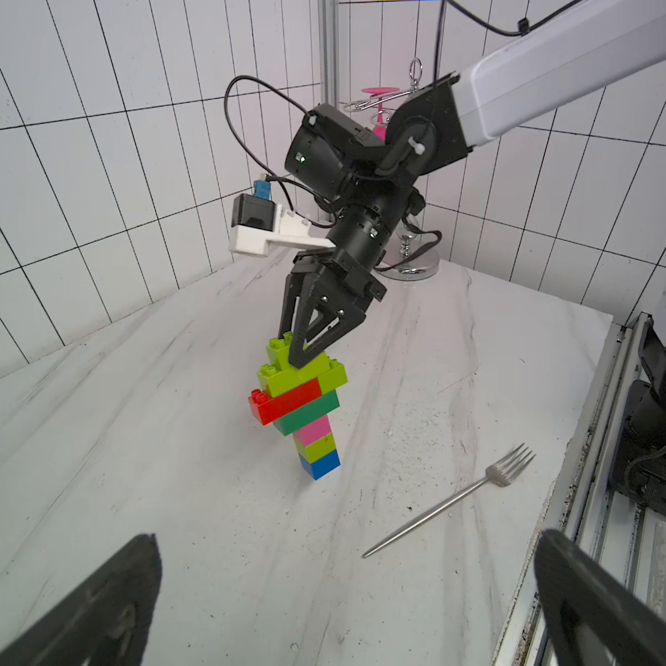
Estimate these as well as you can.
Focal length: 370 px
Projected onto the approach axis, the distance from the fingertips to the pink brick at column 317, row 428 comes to 24.5cm.
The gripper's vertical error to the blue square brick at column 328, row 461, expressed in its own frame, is 21.8cm down.
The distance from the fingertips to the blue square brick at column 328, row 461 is 33.1cm.
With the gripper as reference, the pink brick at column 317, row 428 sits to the left.
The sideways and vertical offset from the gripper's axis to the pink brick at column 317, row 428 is 2.1cm left and 17.1cm down.
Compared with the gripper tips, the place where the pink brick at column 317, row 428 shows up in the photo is higher.
